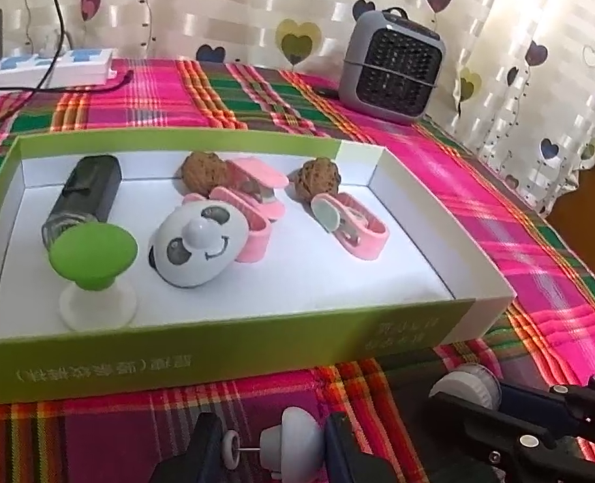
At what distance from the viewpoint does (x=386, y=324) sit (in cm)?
15.2

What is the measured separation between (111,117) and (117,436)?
0.876ft

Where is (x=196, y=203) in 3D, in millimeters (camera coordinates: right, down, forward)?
(-46, -18, 183)

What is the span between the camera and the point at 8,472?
3.43 inches

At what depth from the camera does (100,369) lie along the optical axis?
11.0 cm

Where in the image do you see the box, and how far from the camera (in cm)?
[207,358], 12.6 cm

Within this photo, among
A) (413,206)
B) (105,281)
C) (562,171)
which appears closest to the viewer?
(105,281)

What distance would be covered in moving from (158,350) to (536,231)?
0.39m

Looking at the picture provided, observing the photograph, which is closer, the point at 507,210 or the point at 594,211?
the point at 507,210

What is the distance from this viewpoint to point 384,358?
17.0 centimetres

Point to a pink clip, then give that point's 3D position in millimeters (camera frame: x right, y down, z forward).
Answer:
(256, 234), at (-19, -3, 187)

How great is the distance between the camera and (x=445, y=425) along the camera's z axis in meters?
0.13

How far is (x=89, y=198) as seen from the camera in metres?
0.17

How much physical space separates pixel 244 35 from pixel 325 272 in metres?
0.47

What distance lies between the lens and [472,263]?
0.21 metres

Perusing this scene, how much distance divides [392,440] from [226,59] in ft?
1.77

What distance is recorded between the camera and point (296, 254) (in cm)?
21.1

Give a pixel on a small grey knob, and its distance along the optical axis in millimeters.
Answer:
(297, 448), 100 millimeters

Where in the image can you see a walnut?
(201, 166)

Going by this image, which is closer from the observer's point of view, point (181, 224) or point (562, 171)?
point (181, 224)

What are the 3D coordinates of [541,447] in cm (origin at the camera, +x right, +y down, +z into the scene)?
(8.0, 6.0, 9.8)
